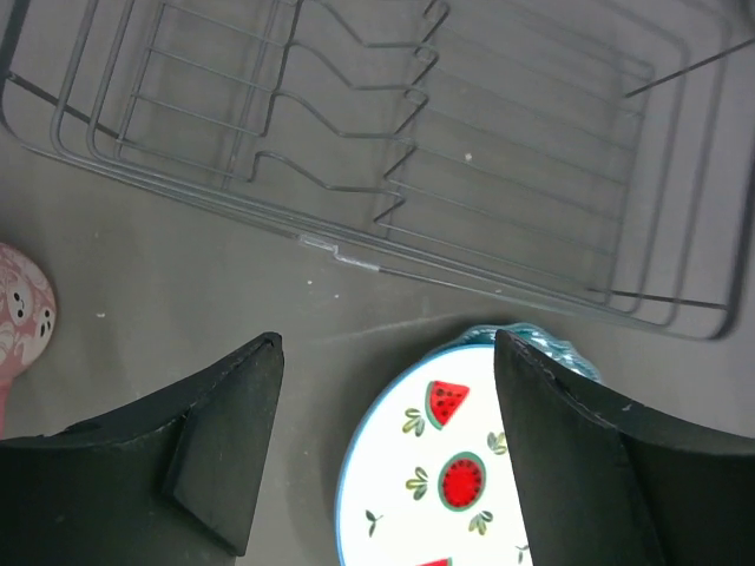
Quick one: is the white plate at column 405, row 513 leftward of the tool tip? (Y/N) -> N.
How far left/right must the TCP travel to sit in line with the dish rack at column 546, row 153? Tell me briefly. -> Approximately 0.130m to the right.
What is the projected distance from the fingertips to the dish rack at column 546, row 153 along the approach direction? Tell me briefly. -> The dish rack at column 546, row 153: 0.243m.
